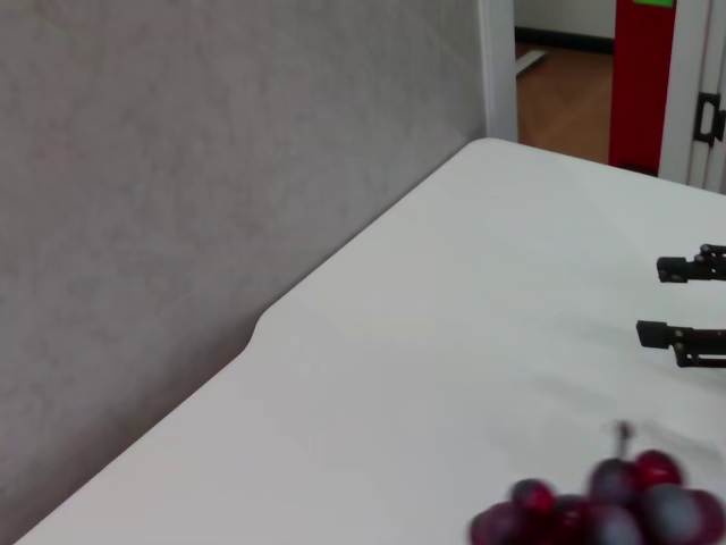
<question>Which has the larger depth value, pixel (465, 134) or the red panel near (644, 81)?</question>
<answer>The red panel near (644, 81)</answer>
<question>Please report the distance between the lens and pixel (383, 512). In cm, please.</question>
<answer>Approx. 51.4 cm</answer>
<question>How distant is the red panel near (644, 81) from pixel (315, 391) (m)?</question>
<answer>Approx. 1.530 m</answer>
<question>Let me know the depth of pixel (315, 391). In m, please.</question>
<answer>Approx. 0.617 m</answer>
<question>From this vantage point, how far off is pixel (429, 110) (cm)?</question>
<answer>Approx. 79.9 cm</answer>
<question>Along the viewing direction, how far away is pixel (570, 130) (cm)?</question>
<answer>Approx. 226.4 cm</answer>
